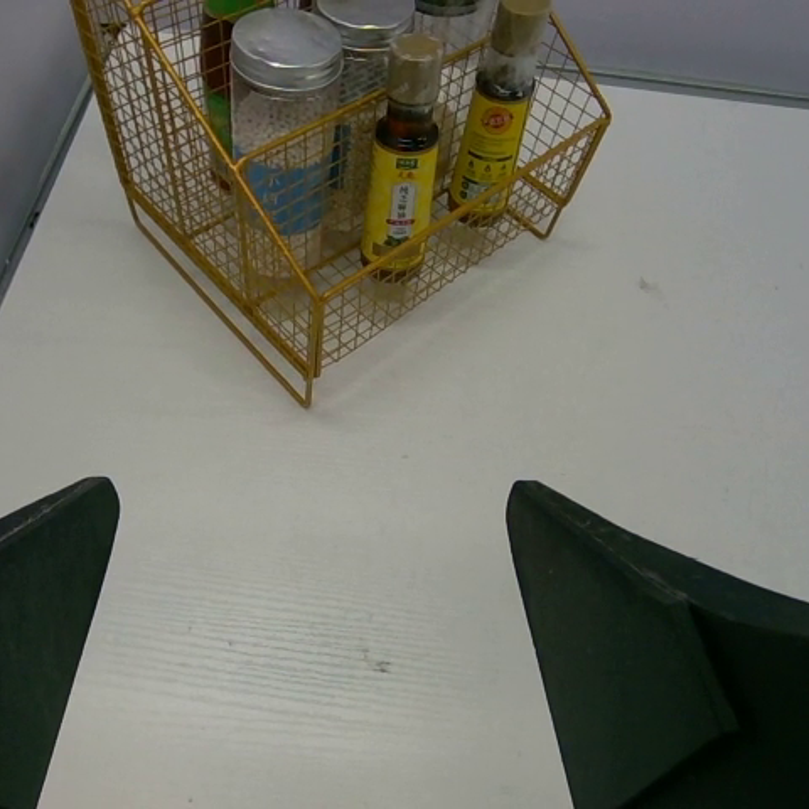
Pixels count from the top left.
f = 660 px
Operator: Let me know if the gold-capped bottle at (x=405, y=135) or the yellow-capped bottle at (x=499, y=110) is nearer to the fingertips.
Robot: The gold-capped bottle
